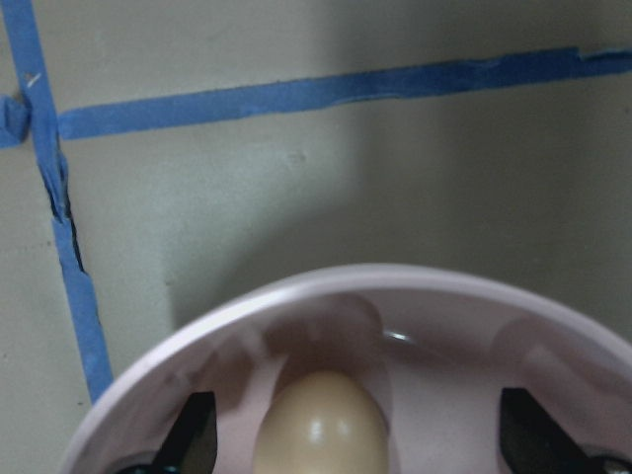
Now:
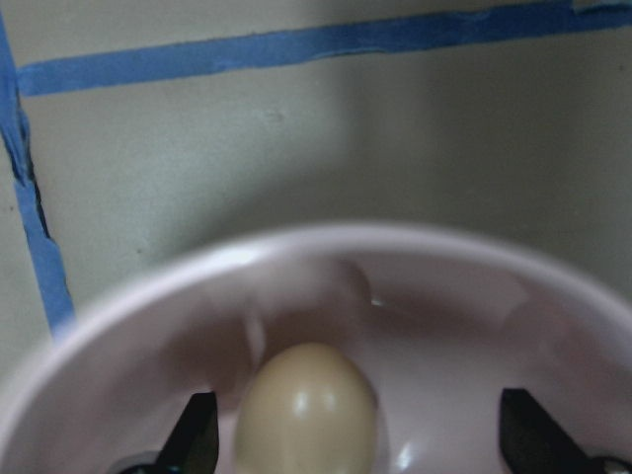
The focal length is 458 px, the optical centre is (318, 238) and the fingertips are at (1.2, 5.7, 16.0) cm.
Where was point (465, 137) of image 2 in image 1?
[477, 175]
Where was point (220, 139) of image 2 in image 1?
[246, 179]
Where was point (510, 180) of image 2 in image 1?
[521, 216]
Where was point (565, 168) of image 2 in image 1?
[574, 204]
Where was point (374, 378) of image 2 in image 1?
[385, 403]
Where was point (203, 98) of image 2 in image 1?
[231, 141]
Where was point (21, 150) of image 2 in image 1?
[59, 190]
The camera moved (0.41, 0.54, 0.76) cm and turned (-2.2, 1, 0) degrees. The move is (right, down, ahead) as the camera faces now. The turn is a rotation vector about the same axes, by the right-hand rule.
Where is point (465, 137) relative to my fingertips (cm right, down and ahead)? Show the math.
Match in image 1: (477, 175)
Lens distortion: small
Corrected for the turn = (477, 175) rotated by (2.2, -1, 0) degrees = (469, 157)
Shift in y = 157 - 137 = 20 px
Pixels from centre = 157 - 238 = -81 px
Depth = (focal length × move down - pixels from centre × move ahead) / shift = (458 × 0.54 - (-81) × 0.76) / 20 = (247.32 - (-61.56)) / 20 = 308.88 / 20 = 15.4 cm
Right of the camera = (x - centre x) × depth / focal length = (465 - 318) × 15.4 / 458 = 4.9 cm
Down from the camera = (y - centre y) × depth / focal length = (137 - 238) × 15.4 / 458 = -3.4 cm
From the fingertips = (right, down, depth) - fingertips = (4.9, -3.4, 15.4) - (1.2, 5.7, 16.0) = (3.7, -9.1, -0.6) cm
Is that point where the fingertips would close? no
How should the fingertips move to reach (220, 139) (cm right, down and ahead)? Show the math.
Match in image 1: (246, 179)
Lens distortion: small
Corrected for the turn = (246, 179) rotated by (2.2, -1, 0) degrees = (237, 161)
Shift in y = 161 - 139 = 22 px
Pixels from centre = 161 - 238 = -77 px
Depth = (focal length × move down - pixels from centre × move ahead) / shift = (458 × 0.54 - (-77) × 0.76) / 22 = (247.32 - (-58.52)) / 22 = 305.84 / 22 = 13.9 cm
Right of the camera = (x - centre x) × depth / focal length = (220 - 318) × 13.9 / 458 = -3.0 cm
Down from the camera = (y - centre y) × depth / focal length = (139 - 238) × 13.9 / 458 = -3.0 cm
From the fingertips = (right, down, depth) - fingertips = (-3.0, -3.0, 13.9) - (1.2, 5.7, 16.0) = (-4.2, -8.7, -2.1) cm
Is that point where the fingertips would close? no
